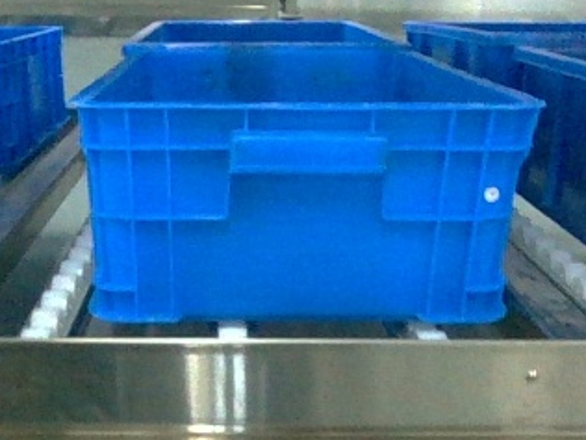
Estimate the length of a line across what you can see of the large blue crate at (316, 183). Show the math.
Actual span ≈ 29.5 cm
Edges: (89, 183), (514, 183)
Apparent span = 514 − 89 = 425 px
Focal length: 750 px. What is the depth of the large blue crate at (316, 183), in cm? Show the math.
Depth = focal length × actual span ÷ apparent span = 750 × 29.5 ÷ 425 = 52.1 cm
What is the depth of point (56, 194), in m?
0.930
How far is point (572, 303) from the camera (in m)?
0.583
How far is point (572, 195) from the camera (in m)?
0.762
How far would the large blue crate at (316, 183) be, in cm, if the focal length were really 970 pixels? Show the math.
Depth = focal length × actual span ÷ apparent span = 970 × 29.5 ÷ 425 = 67.3 cm
